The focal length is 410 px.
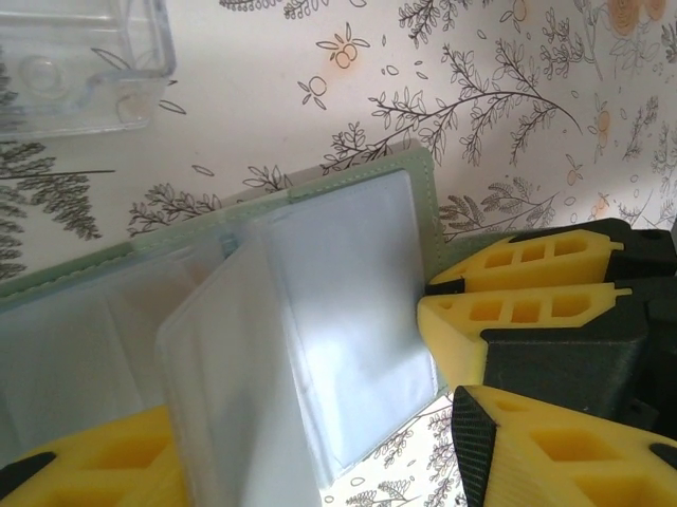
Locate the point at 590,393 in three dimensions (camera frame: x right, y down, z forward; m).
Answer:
(0.064, 0.036, 0.104)

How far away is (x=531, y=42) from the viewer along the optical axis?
0.591 ft

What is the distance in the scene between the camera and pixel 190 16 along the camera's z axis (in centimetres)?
10.1

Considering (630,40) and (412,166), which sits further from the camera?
(630,40)

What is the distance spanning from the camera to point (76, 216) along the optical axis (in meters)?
0.094

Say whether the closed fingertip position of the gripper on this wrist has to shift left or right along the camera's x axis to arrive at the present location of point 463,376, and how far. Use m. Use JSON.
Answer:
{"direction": "right", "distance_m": 0.035}

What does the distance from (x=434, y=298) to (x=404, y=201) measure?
36 millimetres

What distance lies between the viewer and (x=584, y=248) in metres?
0.137

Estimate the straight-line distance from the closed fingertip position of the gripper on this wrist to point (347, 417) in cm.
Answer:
5.5

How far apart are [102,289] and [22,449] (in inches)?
1.51

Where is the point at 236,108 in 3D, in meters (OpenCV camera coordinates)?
(-0.029, -0.040, 0.111)

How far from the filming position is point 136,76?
97mm

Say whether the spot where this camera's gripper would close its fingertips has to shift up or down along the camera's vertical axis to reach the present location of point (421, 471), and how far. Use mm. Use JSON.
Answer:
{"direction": "down", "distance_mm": 62}

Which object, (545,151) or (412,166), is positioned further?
(545,151)

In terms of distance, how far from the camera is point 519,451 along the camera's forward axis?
0.204 ft

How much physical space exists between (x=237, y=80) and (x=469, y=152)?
9.8 centimetres

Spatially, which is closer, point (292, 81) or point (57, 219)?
point (57, 219)

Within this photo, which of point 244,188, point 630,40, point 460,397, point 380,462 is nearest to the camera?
point 460,397

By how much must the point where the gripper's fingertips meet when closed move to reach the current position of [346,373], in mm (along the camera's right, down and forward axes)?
(0, 6, 45)

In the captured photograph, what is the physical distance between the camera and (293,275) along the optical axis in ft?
0.400

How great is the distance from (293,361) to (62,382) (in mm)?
58

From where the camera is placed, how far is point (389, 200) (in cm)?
14.3

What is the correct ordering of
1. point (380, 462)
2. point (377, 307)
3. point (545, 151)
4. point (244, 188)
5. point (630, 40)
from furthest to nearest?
1. point (630, 40)
2. point (545, 151)
3. point (380, 462)
4. point (377, 307)
5. point (244, 188)

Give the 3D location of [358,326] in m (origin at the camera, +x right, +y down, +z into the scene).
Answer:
(0.005, 0.024, 0.139)

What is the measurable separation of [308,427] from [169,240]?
0.074m

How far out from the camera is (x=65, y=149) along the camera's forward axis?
91 mm

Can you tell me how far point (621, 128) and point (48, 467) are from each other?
0.294m
